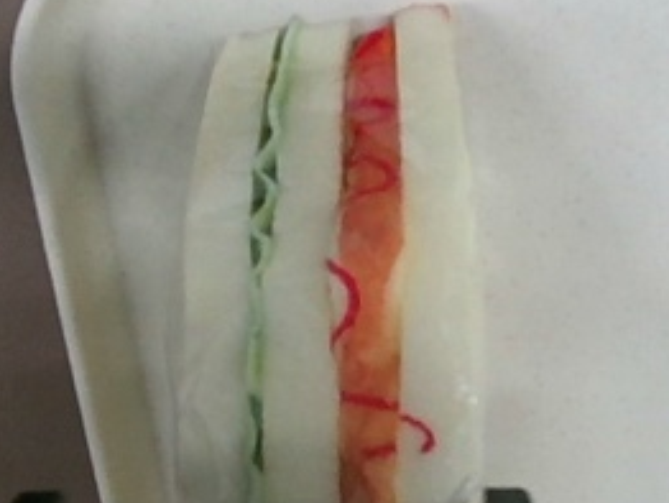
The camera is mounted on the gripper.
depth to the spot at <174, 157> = 21.3 cm
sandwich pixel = <335, 417>
